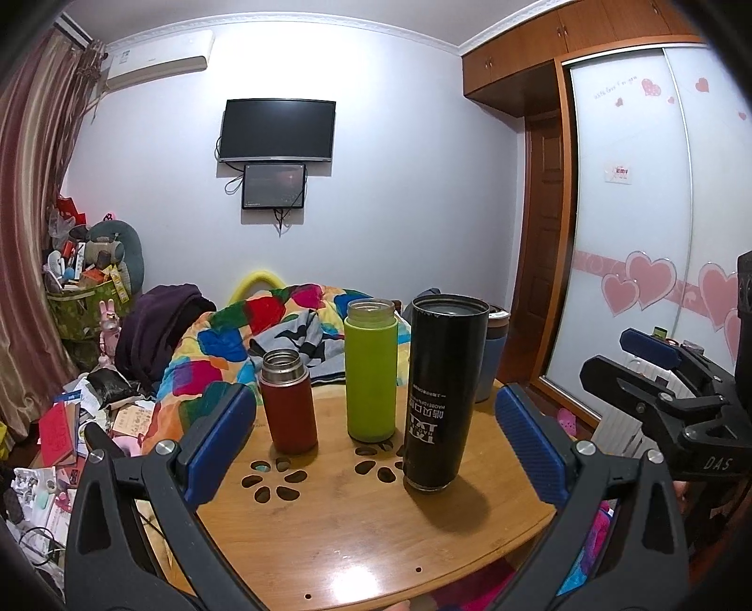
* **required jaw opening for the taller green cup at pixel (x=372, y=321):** 5.9 cm.
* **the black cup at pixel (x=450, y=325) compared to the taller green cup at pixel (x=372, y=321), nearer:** The black cup.
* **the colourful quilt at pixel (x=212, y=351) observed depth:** 75.6 cm.
